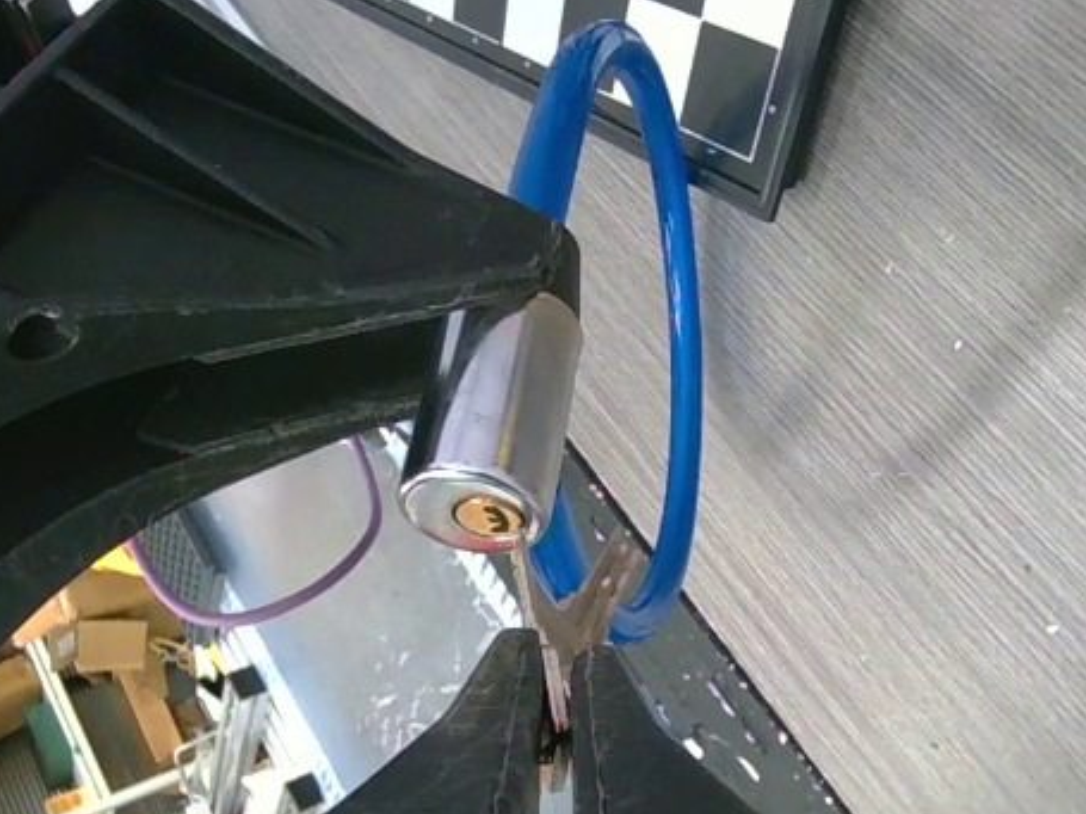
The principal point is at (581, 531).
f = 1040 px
What is the position of the chrome cylinder in metres, measured from the camera along the axes x forward, y left, z up? -> [0.159, 0.015, 0.008]
